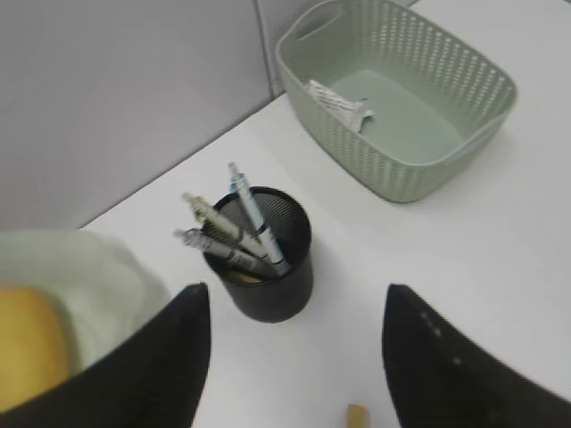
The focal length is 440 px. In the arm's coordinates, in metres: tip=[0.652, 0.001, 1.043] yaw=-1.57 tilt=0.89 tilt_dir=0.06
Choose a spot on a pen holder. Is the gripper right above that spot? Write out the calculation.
Pen holder: at (268, 290)
Going straight down, the gripper lands at: (314, 403)
Gap right in the image ≈ -0.030 m
Gap up in the image ≈ 0.068 m
Image right, in the arm's axes = (cos(yaw), sin(yaw)) = (cos(-1.57), sin(-1.57)) = (0.001, -1.000)
Image up, in the arm's axes = (-sin(yaw), cos(yaw)) = (1.000, 0.001)
Move = gap right × image right + gap up × image up = -0.030 × (0.001, -1.000) + 0.068 × (1.000, 0.001) = (0.068, 0.030) m
New position = tip + move = (0.652, 0.001) + (0.068, 0.030) = (0.720, 0.031) m
Length of the move = √(0.068² + 0.030²) = 0.074 m
Lined up (within 0.02 m)? 0.074 ≥ 0.02, so no
